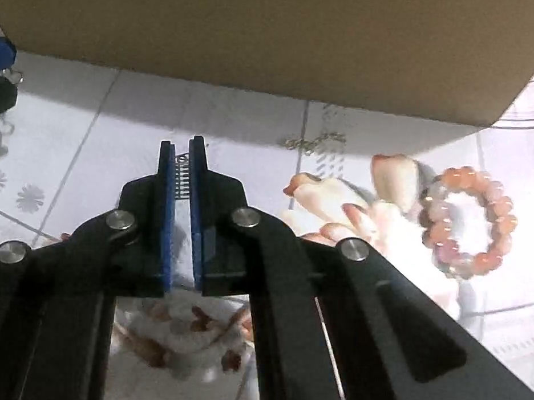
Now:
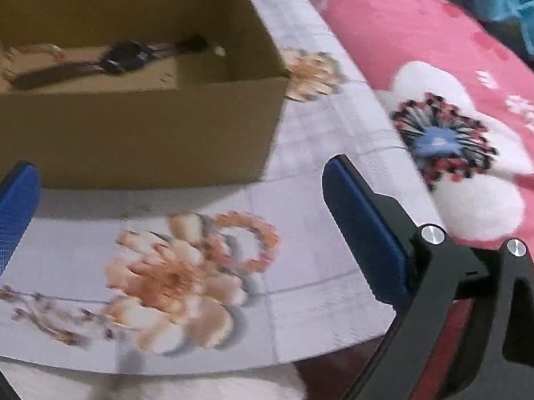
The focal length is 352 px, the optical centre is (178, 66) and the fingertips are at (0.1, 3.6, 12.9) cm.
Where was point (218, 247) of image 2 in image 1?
[441, 224]
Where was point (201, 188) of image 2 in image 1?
[418, 120]
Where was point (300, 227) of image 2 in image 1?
out of view
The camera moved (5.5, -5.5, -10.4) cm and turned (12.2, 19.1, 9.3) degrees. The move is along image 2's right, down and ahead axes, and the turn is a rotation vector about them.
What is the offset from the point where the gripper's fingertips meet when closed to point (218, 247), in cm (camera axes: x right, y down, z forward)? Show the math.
In image 1: (441, 224)
Lens distortion: too large to triangulate
Depth by eye ≈ 22.8 cm
Right of the camera ≈ 2.9 cm
Down from the camera ≈ 13.1 cm
Offset = (right, down, depth) − fingertips = (2.9, 13.1, 22.8) − (0.1, 3.6, 12.9) = (2.8, 9.5, 9.9) cm
Is that point where the fingertips would close? no
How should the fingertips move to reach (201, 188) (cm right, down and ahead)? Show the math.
In image 1: (418, 120)
Lens distortion: too large to triangulate
Depth by eye ≈ 27.1 cm
Right of the camera ≈ 1.9 cm
Down from the camera ≈ 9.9 cm
Offset = (right, down, depth) − fingertips = (1.9, 9.9, 27.1) − (0.1, 3.6, 12.9) = (1.8, 6.3, 14.2) cm
Is that point where the fingertips would close? no
